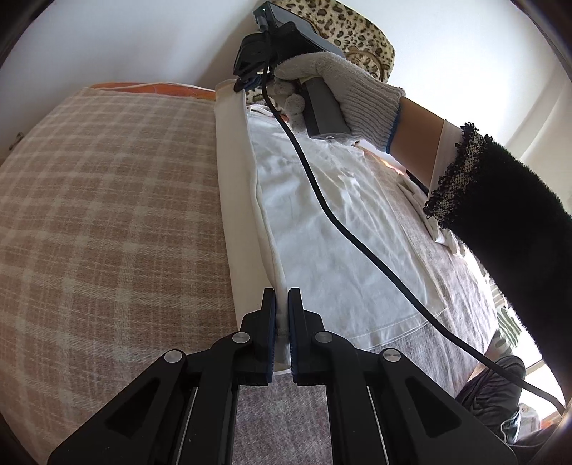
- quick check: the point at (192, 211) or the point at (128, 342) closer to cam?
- The point at (128, 342)
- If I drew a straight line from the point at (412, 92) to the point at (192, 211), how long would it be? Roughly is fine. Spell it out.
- Thirty-one inches
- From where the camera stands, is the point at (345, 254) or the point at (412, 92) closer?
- The point at (345, 254)
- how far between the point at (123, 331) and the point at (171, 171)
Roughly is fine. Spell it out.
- Six inches
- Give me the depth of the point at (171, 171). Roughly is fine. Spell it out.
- Eight inches
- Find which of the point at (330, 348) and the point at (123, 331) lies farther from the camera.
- The point at (123, 331)
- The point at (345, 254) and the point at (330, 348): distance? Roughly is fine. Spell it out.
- Seven inches
